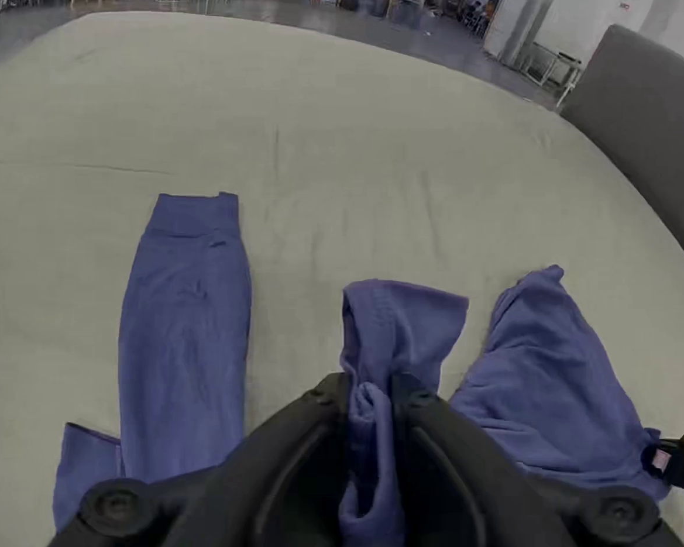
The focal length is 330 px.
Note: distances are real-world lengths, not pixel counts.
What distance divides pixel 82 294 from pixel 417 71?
0.980m

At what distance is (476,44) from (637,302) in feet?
25.352

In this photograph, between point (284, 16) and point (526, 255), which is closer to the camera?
point (526, 255)

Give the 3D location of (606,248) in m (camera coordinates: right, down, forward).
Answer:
(0.485, -0.032, 0.482)

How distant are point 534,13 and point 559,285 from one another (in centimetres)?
693.8

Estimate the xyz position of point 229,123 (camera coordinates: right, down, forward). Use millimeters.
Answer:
(-164, -206, 421)

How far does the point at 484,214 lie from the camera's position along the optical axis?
434mm

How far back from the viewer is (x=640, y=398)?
288 millimetres

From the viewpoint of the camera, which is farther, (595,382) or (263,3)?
(263,3)

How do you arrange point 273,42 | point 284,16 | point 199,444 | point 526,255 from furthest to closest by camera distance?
1. point 284,16
2. point 273,42
3. point 526,255
4. point 199,444

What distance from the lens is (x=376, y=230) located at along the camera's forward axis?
357 millimetres

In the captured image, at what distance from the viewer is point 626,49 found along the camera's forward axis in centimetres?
73.1

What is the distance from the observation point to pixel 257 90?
0.507m

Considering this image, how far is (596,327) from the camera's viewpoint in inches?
13.64

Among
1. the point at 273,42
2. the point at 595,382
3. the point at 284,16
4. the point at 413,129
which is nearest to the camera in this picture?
the point at 595,382

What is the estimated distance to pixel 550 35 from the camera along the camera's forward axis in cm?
520.3

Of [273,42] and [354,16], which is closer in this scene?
[273,42]

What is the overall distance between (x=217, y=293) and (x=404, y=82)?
2.418 feet

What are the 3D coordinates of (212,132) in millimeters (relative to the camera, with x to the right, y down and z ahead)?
(-178, -184, 399)

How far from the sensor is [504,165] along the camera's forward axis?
1.845 ft

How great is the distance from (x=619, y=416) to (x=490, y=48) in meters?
7.478

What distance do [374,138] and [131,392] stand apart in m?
0.461

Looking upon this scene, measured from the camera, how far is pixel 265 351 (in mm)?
246
